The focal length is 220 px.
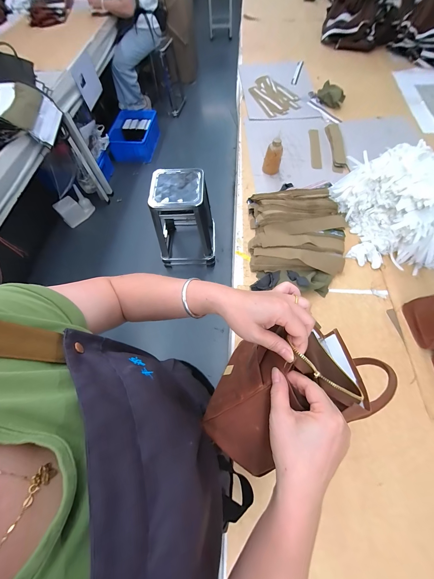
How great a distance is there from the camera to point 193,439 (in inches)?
9.76

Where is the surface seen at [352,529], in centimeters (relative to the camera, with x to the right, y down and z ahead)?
(26.3, 46.5, 42.8)

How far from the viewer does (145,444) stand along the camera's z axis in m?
0.190

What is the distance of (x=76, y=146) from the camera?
4.749ft

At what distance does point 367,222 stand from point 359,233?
40mm

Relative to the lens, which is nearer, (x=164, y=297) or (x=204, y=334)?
(x=164, y=297)

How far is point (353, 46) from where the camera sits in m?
1.224

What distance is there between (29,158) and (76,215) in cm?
65.6

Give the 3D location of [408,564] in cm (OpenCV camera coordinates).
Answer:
(34.2, 49.1, 39.4)

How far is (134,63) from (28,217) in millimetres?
1584

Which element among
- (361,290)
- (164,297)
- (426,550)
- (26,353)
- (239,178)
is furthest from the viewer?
(239,178)

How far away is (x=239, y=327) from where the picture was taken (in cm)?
26.6

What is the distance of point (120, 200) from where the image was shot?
1891mm

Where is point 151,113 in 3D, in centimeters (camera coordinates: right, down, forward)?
(-62.5, -168.8, 211.7)

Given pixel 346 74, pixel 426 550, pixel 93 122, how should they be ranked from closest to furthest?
pixel 426 550
pixel 346 74
pixel 93 122

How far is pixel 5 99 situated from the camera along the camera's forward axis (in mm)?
1044

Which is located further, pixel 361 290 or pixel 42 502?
pixel 361 290

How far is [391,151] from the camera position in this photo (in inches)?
26.38

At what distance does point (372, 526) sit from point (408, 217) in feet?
2.297

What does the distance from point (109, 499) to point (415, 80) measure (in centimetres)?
179.6

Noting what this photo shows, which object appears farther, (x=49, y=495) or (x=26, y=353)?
(x=26, y=353)

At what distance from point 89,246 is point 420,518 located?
222.3 cm

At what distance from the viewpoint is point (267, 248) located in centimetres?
67.6
